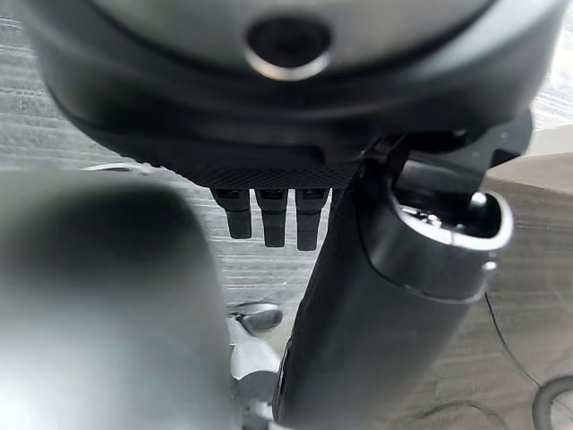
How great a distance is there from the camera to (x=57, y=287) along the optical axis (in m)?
0.113

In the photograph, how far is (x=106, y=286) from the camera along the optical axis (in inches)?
3.56

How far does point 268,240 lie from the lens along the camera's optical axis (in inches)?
7.66

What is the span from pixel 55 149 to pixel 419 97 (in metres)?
0.657

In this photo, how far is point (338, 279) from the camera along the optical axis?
0.072 meters

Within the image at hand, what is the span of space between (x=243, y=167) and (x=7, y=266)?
0.374 feet

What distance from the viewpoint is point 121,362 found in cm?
11.4

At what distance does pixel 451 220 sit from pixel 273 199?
8.2 centimetres

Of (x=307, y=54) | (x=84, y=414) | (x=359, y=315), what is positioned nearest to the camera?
(x=307, y=54)

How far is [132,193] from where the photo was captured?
125 mm

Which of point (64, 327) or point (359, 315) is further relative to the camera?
point (64, 327)

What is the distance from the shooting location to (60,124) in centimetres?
49.2

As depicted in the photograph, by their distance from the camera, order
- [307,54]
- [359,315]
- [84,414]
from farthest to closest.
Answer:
[84,414], [359,315], [307,54]

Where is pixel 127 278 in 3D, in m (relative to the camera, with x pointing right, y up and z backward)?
(-0.061, -0.019, -0.096)

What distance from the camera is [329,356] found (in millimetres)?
83

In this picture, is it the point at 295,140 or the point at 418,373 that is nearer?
the point at 295,140

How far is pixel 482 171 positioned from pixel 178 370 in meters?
0.109

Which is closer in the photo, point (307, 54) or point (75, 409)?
point (307, 54)

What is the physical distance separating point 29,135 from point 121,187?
55.4cm

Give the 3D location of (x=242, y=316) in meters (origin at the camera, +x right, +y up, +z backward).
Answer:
(-0.137, -0.217, -0.646)

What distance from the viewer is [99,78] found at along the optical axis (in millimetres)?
43

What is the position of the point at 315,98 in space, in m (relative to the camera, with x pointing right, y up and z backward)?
(0.003, 0.022, -0.047)

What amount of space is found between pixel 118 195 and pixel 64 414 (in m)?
0.083
